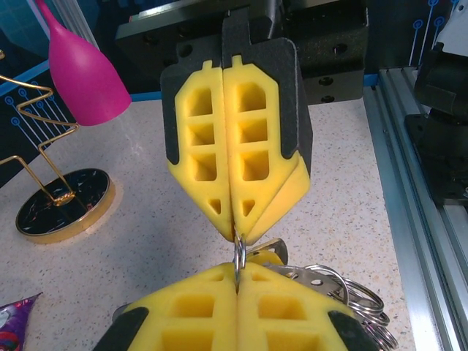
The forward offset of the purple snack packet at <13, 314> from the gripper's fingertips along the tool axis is 14.0 cm.
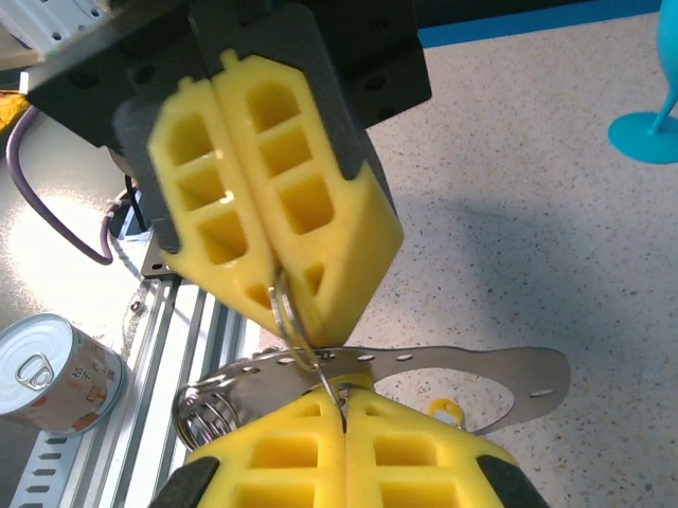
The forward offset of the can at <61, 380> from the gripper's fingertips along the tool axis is 14.4 cm.
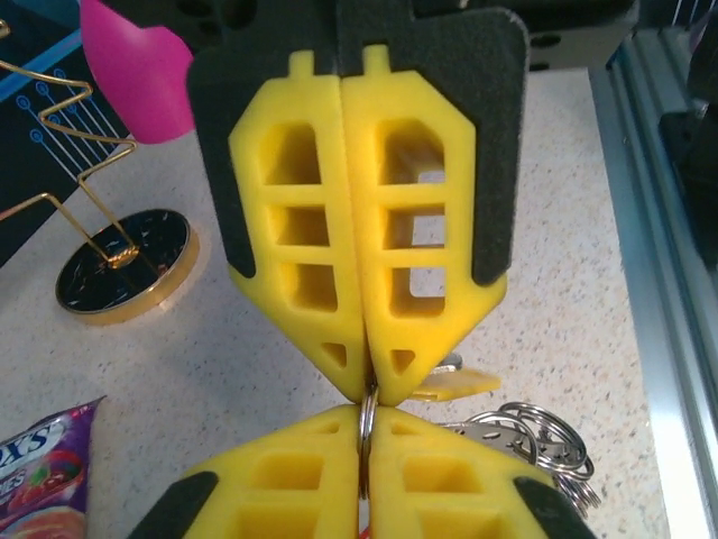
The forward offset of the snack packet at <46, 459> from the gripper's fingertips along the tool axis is 14.7 cm.
